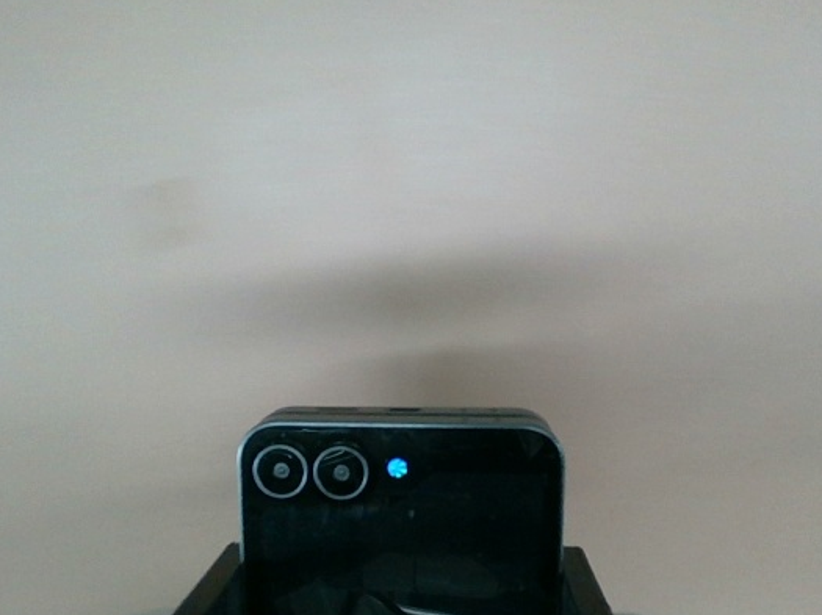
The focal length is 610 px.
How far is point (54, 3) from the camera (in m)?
0.249
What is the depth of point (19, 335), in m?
0.279
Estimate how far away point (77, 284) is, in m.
0.275
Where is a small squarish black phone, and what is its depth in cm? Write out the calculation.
Pixel: (401, 526)
Edges: (243, 557), (559, 557)
Span in the image = 559 − 243 = 316 px
Physical span ≈ 7.0 cm
Distance from the camera = focal length × physical span / span in the image = 610 × 7.0 / 316 = 13.5 cm
